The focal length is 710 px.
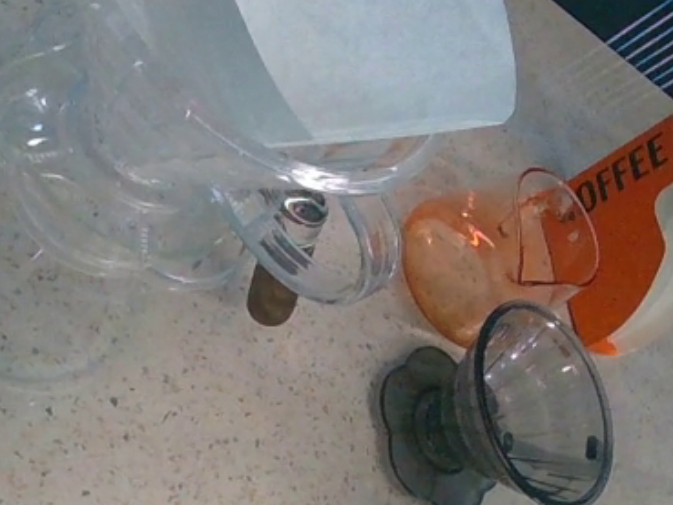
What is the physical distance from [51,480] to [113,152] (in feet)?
0.475

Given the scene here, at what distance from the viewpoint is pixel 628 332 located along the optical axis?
1.724 feet

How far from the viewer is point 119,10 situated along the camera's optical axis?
129mm

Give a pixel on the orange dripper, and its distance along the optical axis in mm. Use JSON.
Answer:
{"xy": [478, 248], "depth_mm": 499}

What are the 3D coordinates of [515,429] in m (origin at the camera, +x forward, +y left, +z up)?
(0.395, -0.100, -0.099)

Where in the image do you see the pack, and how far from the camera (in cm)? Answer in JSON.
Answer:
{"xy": [642, 223], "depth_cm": 50.2}

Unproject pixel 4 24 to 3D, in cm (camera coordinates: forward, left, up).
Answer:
(33.2, 15.5, 10.6)

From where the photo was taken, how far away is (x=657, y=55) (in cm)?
82.5

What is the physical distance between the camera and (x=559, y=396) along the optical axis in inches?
15.36

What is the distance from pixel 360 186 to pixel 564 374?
0.273 m

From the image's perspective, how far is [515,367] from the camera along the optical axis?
39.2 cm

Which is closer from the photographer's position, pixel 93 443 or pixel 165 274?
pixel 165 274

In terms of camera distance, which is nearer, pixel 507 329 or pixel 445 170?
pixel 507 329

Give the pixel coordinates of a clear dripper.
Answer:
(179, 185)

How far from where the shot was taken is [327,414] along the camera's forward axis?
364mm

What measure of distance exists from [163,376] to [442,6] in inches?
8.14

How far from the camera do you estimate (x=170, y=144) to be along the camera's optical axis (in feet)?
0.518

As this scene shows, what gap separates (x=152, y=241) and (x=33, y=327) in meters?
0.111

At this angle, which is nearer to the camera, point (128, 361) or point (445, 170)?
point (128, 361)

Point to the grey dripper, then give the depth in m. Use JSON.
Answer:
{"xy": [524, 411], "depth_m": 0.396}

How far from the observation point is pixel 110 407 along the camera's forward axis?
0.957 feet
